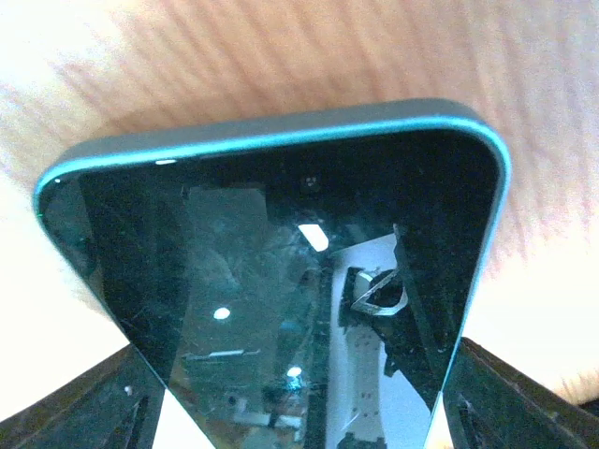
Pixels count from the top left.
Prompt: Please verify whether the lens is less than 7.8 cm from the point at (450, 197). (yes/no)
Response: Yes.

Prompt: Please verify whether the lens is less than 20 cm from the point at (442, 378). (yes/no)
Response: Yes.

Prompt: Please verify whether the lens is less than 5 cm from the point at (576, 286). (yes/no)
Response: No.

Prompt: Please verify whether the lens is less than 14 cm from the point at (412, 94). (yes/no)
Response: Yes.

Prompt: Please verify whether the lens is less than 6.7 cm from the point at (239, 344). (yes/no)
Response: No.

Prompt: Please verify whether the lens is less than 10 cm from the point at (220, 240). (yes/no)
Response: Yes.

